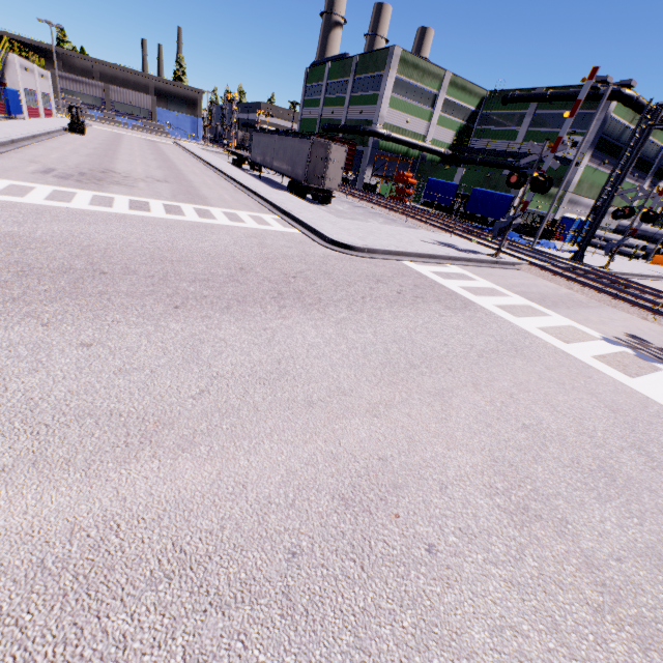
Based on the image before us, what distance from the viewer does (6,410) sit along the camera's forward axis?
3.12m

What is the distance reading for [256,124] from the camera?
7544cm

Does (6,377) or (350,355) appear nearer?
(6,377)

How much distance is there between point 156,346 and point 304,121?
63.3 meters

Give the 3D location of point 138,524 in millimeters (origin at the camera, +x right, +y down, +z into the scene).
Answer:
(-1452, 1452, 2492)

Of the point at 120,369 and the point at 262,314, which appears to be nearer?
the point at 120,369

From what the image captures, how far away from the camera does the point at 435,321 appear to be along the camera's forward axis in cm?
754

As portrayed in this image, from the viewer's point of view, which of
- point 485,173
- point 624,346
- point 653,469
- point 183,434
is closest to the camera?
point 183,434

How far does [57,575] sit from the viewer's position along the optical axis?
2.13m

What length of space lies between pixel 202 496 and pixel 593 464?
15.3 ft

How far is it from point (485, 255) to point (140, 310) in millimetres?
15444

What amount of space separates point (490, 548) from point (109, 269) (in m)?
7.28

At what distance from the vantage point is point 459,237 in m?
20.1

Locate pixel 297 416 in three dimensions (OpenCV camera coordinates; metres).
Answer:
(-0.39, 1.00, 3.87)

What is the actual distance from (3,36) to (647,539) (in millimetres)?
101964

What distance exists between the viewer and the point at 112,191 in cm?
1247

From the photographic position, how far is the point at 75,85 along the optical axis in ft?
203

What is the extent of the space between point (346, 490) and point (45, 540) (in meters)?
2.28

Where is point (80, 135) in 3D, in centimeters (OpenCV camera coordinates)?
(-2245, -1754, 2962)

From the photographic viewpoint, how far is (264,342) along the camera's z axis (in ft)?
17.0

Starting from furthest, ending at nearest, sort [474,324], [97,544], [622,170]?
[622,170] → [474,324] → [97,544]

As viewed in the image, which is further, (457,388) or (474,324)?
(474,324)

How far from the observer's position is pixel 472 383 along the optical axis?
213 inches
